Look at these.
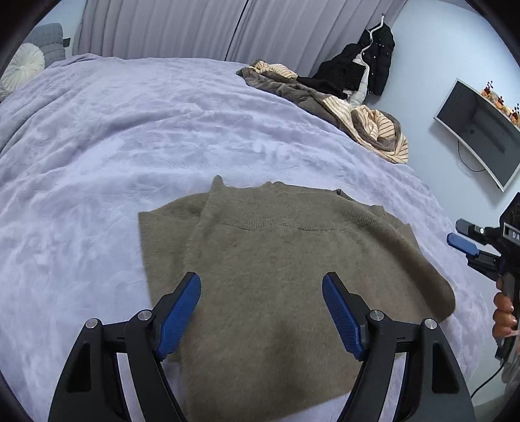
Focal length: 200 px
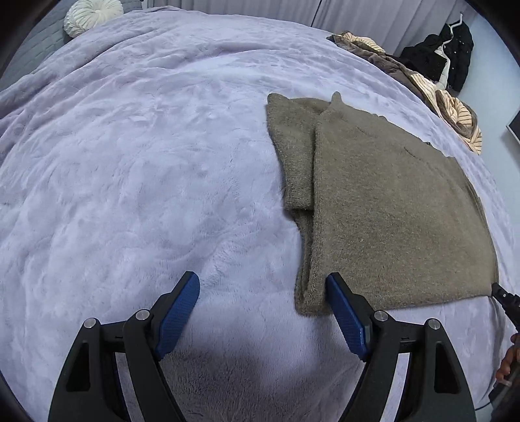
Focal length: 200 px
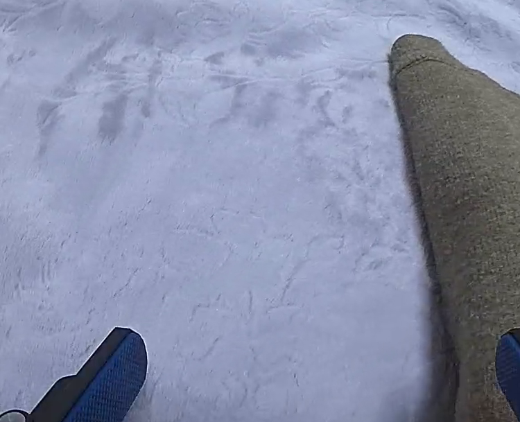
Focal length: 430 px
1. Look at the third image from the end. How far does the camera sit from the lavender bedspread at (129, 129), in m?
About 0.298 m
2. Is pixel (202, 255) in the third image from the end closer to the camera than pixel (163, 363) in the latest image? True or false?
False
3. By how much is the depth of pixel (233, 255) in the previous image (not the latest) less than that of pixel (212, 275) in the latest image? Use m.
0.034 m
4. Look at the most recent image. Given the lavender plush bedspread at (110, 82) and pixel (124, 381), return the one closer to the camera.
Pixel (124, 381)
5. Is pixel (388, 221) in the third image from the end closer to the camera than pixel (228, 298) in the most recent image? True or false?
False
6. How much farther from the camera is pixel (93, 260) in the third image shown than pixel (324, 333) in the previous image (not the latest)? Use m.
0.046 m
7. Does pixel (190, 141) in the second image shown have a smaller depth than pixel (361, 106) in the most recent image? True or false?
True
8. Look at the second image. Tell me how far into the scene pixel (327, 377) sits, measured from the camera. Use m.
About 0.090 m
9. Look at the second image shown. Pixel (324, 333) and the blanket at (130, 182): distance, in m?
About 0.179 m
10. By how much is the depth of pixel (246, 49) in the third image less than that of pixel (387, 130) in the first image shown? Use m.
0.388 m
